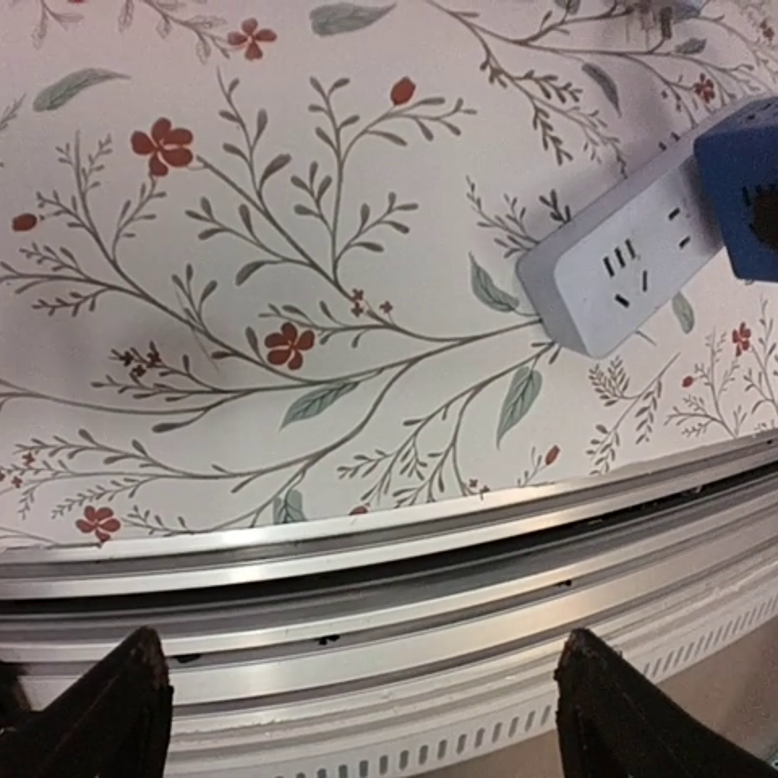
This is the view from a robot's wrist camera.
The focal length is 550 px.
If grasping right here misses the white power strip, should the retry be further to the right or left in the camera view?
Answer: right
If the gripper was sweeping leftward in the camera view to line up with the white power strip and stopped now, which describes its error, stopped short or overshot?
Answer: overshot
